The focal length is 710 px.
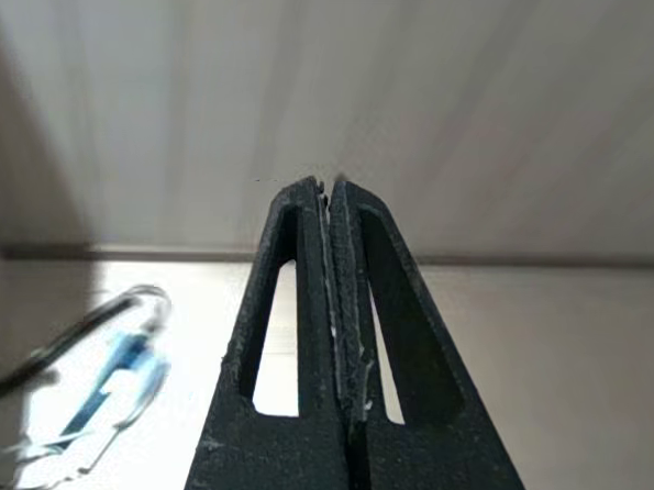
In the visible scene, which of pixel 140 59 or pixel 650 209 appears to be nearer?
pixel 140 59

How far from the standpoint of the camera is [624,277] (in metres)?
1.425

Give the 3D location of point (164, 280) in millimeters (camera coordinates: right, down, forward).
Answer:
(-313, 68, 1340)

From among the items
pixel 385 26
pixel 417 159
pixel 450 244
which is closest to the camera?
pixel 385 26

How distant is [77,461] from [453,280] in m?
0.747

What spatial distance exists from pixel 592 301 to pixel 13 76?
1111mm

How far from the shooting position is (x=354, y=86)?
0.894 m

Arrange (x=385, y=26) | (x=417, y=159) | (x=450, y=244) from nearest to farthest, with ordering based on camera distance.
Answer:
(x=385, y=26) → (x=417, y=159) → (x=450, y=244)

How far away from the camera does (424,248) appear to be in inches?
50.66

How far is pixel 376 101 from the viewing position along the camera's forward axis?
0.921 metres

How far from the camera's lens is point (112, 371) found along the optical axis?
1.260 m

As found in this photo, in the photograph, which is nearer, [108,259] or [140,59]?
[140,59]

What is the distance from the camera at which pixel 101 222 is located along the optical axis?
1.221 metres

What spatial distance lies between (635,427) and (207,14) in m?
1.112

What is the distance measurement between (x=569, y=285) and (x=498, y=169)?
1.492ft

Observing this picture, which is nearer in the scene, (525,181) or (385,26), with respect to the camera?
(385,26)

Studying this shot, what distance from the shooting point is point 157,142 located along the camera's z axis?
3.304ft

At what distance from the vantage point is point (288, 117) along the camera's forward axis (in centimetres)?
95.1

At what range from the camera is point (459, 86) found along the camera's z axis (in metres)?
0.892

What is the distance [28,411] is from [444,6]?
945 millimetres

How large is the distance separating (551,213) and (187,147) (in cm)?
58.8

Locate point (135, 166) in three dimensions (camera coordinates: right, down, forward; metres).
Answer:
(-0.293, -0.120, 1.061)

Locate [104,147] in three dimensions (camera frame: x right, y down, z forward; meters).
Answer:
(-0.328, -0.143, 1.020)
